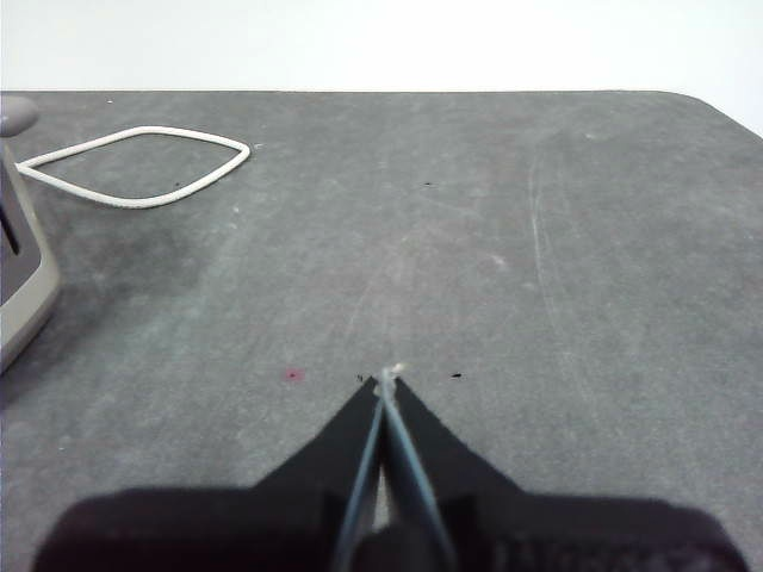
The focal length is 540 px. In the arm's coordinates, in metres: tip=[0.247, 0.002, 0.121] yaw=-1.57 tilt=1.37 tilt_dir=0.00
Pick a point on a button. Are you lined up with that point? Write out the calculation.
Button: pixel (14, 116)
Spot straight below the gripper: below the picture
Gap right in the picture ≈ -0.165 m
Gap up in the picture ≈ 0.137 m
Picture right, in the arm's axes = (cos(yaw), sin(yaw)) = (cos(-1.57), sin(-1.57)) = (0.001, -1.000)
Picture up, in the arm's axes = (-sin(yaw), cos(yaw)) = (1.000, 0.001)
Move = gap right × picture right + gap up × picture up = -0.165 × (0.001, -1.000) + 0.137 × (1.000, 0.001) = (0.137, 0.165) m
Goal = tip + move = (0.247, 0.002) + (0.137, 0.165) = (0.384, 0.167) m
Length of the move = √(0.137² + 0.165²) = 0.214 m
Lined up (within 0.02 m)? 0.214 ≥ 0.02, so no
